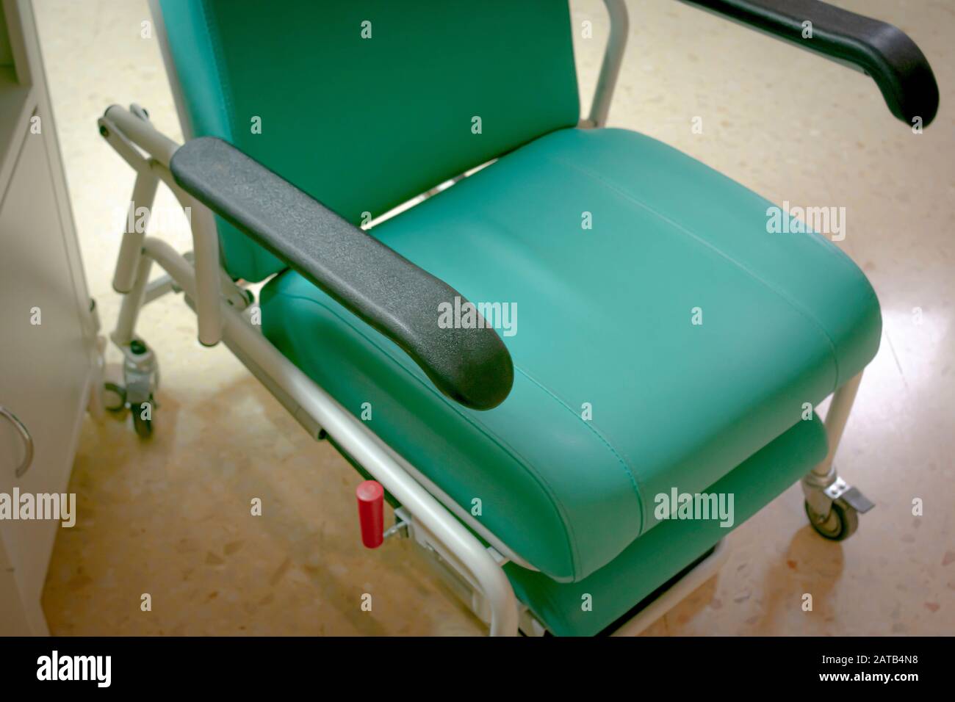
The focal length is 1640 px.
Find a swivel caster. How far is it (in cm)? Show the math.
Location: (134, 387)
Opposite edges: (136, 339), (137, 434)
Span in pixels = √((137 − 136)² + (434 − 339)²) = 95 px
True span ≈ 11.1 cm
Depth = focal length × true span ÷ span in pixels = 1640 × 11.1 ÷ 95 = 191.6 cm
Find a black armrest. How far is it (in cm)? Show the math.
Location: (347, 269)
Opposite edges: (184, 145), (508, 389)
Span in pixels = √((508 − 184)² + (389 − 145)²) = 406 px
True span ≈ 32.2 cm
Depth = focal length × true span ÷ span in pixels = 1640 × 32.2 ÷ 406 = 130.1 cm
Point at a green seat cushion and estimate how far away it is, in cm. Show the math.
Location: (596, 339)
Opposite edges: (314, 377), (873, 296)
Span in pixels = √((873 − 314)² + (377 − 296)²) = 565 px
True span ≈ 52.3 cm
Depth = focal length × true span ÷ span in pixels = 1640 × 52.3 ÷ 565 = 151.8 cm
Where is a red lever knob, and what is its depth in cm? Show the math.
Location: (372, 513)
Opposite edges: (369, 480), (372, 547)
Span in pixels = √((372 − 369)² + (547 − 480)²) = 67 px
True span ≈ 6.0 cm
Depth = focal length × true span ÷ span in pixels = 1640 × 6.0 ÷ 67 = 146.9 cm
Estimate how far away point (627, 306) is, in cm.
152.8
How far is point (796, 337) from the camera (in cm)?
152.4
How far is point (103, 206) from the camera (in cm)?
227.1
